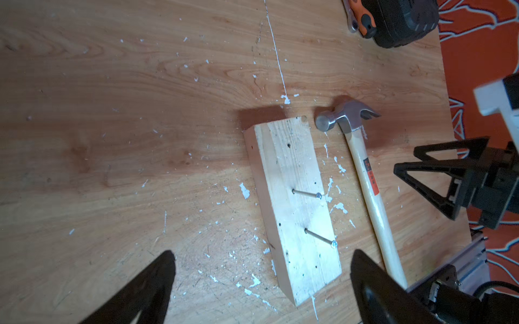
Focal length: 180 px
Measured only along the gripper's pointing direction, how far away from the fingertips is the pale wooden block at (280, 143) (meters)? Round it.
0.14 m
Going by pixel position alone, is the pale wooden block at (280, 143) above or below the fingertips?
Above
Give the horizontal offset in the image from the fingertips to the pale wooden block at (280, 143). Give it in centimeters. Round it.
Right: 2 cm
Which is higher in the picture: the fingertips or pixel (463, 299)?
The fingertips
